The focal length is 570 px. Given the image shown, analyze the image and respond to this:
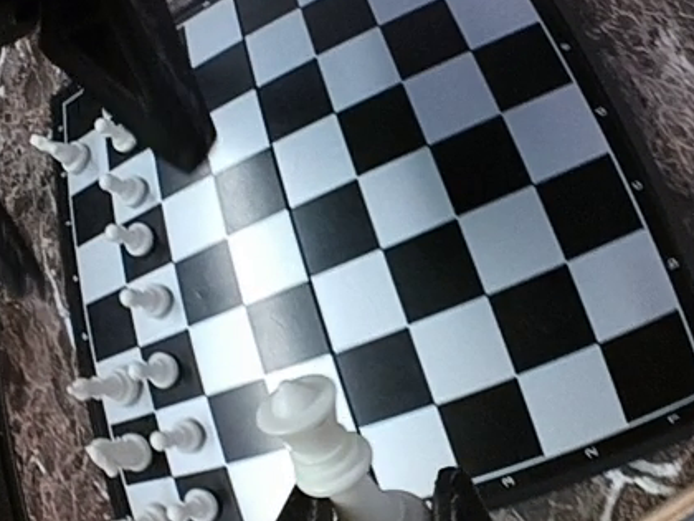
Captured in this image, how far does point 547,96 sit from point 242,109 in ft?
0.450

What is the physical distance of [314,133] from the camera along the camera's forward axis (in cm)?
23.8

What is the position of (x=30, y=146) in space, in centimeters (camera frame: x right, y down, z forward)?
(-21.6, -7.2, 33.9)

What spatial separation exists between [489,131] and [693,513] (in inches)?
6.74

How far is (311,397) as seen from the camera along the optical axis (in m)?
0.082

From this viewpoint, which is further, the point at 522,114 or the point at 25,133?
the point at 25,133

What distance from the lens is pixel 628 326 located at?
7.16 inches

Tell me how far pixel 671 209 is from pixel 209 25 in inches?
9.28

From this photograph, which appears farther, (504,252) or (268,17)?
(268,17)

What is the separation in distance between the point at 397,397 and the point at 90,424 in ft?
0.597

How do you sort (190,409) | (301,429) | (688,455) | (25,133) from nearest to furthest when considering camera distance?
(301,429), (688,455), (190,409), (25,133)

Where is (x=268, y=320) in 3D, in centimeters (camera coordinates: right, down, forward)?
(-3.3, 2.5, 23.4)

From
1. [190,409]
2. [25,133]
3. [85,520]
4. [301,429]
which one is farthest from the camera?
[25,133]

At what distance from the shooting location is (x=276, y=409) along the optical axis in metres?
0.081

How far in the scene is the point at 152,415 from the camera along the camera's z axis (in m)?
0.250

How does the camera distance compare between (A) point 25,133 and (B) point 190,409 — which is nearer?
(B) point 190,409

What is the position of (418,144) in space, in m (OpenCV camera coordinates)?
(0.028, -0.046, 0.220)

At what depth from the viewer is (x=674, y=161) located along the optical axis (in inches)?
7.75

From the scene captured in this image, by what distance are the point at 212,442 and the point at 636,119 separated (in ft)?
0.739

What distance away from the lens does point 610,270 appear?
187 millimetres

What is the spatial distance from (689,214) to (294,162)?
0.541 ft

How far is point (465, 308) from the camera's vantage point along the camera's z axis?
20.5 cm

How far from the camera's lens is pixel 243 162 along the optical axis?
0.818ft
